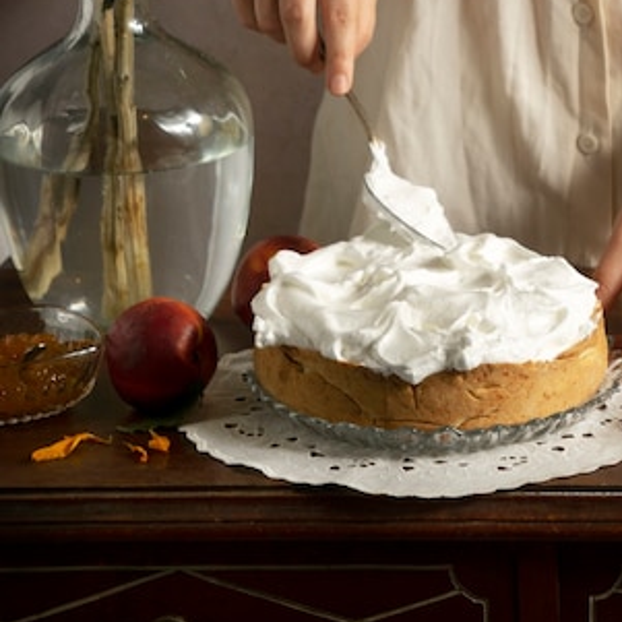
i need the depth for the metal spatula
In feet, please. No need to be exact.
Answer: Close to 6 ft.
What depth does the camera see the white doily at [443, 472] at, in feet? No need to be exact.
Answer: Maybe 5 ft.
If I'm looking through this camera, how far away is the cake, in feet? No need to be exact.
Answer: Around 5 ft.
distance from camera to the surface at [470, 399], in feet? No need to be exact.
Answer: Somewhere near 5 ft.
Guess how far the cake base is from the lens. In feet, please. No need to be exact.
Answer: Roughly 5 ft from the viewpoint.
